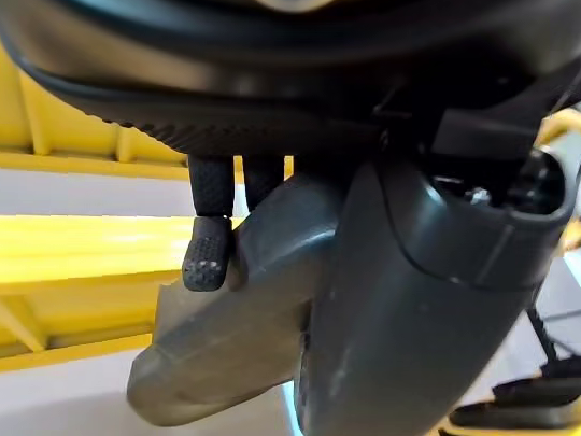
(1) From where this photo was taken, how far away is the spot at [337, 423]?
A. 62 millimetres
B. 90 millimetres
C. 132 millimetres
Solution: B.
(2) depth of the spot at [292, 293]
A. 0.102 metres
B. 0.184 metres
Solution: A.
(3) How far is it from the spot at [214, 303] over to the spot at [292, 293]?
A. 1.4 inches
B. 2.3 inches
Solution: A.
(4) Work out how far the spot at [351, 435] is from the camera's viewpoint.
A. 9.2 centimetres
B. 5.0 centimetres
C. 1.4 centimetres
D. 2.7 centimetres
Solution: A.
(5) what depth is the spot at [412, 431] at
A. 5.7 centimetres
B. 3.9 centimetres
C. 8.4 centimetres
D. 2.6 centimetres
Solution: C.
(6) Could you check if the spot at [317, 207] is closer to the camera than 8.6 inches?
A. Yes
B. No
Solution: A.
